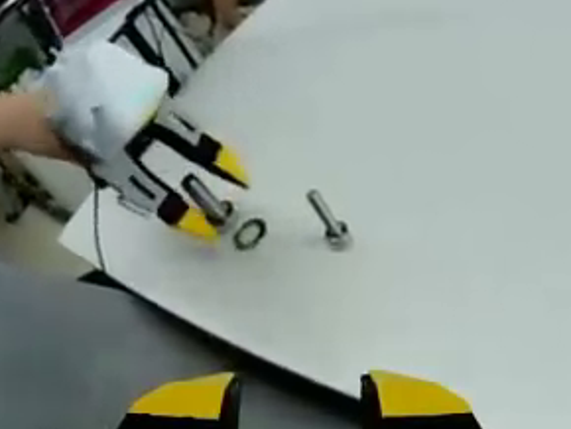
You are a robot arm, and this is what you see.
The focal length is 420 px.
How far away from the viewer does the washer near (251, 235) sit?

39.9 centimetres

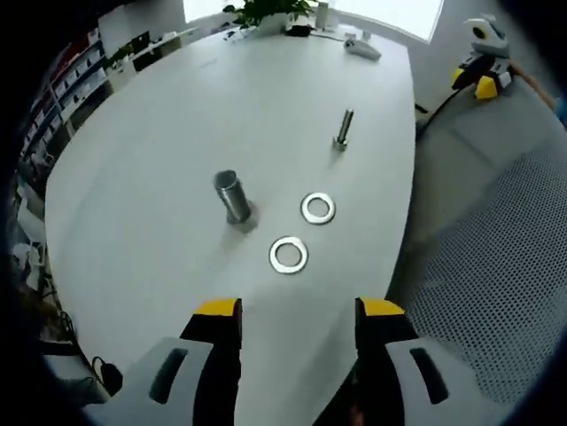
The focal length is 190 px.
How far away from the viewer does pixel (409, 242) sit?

19.3 centimetres

